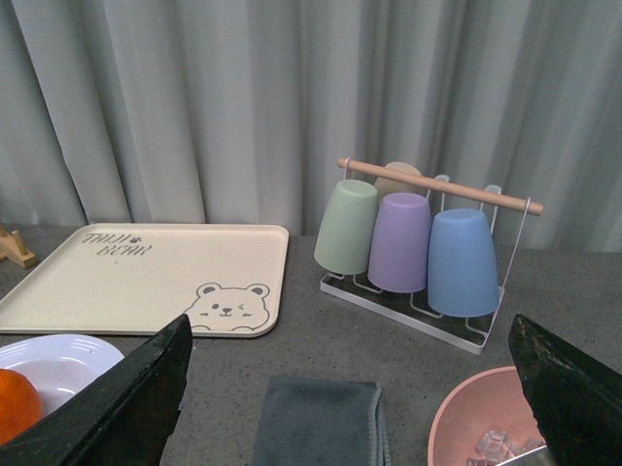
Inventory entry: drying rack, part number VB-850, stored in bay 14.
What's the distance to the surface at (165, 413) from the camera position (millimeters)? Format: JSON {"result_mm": 85}
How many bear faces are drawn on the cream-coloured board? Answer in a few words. Just one
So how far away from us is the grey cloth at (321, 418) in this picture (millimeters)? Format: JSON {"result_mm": 376}
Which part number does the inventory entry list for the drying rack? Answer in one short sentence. The part number listed is VB-850.
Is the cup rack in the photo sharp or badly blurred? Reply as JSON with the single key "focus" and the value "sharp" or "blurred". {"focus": "sharp"}
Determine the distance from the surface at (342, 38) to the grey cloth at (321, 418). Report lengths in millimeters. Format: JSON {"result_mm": 493}
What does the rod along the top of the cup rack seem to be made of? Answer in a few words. Light brown wood
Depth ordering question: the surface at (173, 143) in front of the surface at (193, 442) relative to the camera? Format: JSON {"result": false}
